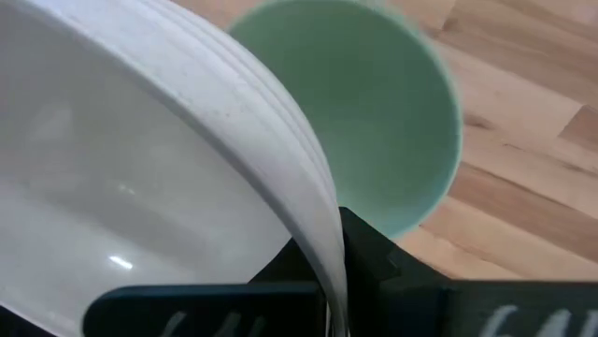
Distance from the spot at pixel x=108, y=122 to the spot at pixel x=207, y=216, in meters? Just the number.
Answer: 0.06
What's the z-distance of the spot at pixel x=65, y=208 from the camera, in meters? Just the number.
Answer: 0.14
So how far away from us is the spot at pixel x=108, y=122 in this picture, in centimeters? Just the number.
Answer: 12
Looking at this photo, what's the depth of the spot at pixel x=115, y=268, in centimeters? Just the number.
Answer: 14
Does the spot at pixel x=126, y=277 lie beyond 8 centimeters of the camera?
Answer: yes
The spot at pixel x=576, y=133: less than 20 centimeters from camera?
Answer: no
